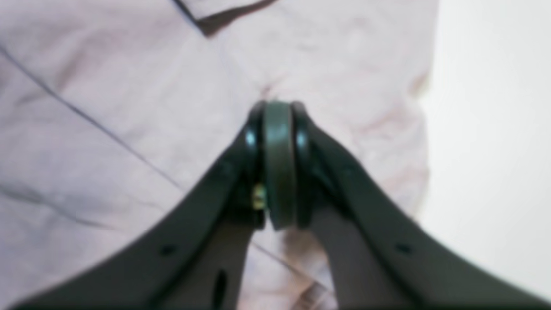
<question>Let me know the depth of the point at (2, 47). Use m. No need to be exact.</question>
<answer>0.18</answer>
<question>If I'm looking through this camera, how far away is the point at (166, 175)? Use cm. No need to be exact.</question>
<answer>17</answer>
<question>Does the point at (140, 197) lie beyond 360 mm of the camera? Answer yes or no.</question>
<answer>no</answer>
